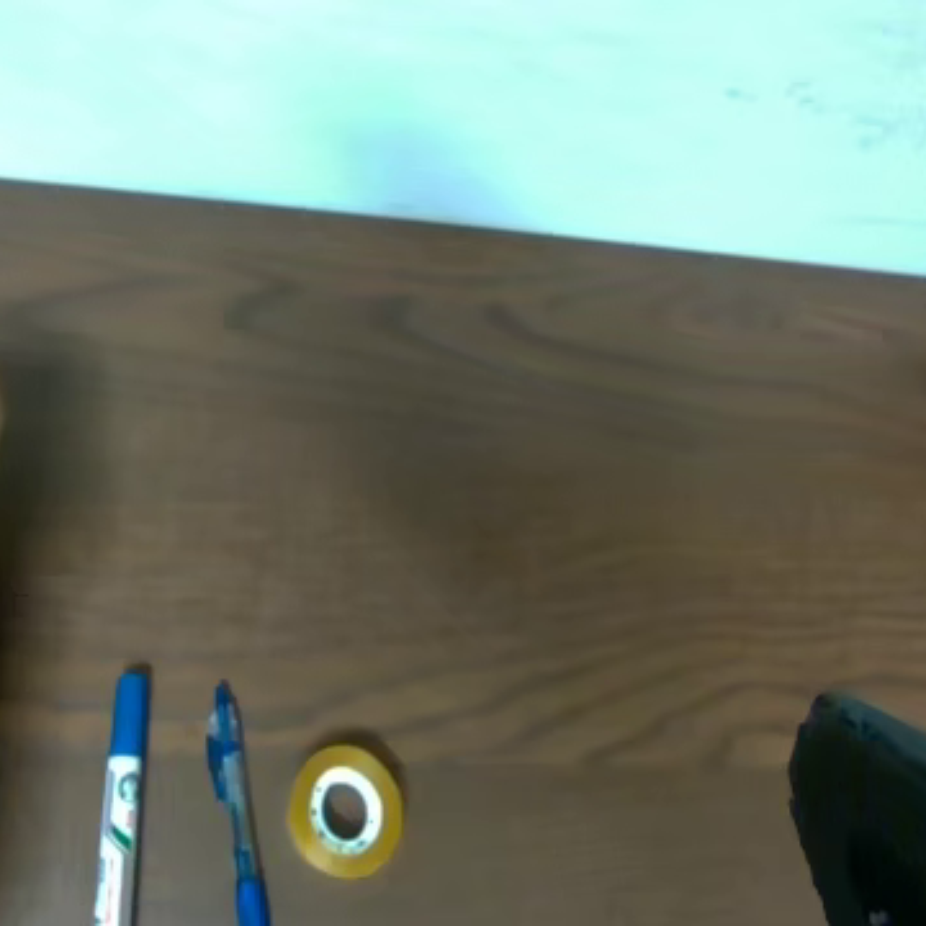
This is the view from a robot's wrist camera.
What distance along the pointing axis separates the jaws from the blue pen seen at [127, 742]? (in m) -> 0.228 metres.
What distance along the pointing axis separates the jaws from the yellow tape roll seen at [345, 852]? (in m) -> 0.200 metres.
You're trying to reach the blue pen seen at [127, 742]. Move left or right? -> Left.
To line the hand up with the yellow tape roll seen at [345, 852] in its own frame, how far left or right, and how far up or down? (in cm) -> Left by 1.8 centimetres, then down by 25.1 centimetres.
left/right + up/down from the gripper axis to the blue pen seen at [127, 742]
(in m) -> Left by 0.121 metres, then down by 0.212 metres.
